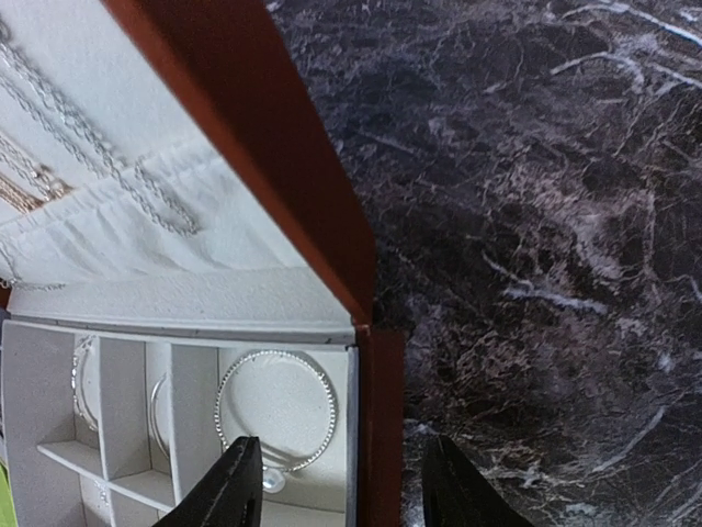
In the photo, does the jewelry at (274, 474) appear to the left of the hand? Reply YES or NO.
YES
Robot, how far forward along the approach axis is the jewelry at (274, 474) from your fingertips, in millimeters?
34 millimeters
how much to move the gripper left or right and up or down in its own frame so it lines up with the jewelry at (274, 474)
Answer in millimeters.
31 millimeters to the left, then 66 millimeters down
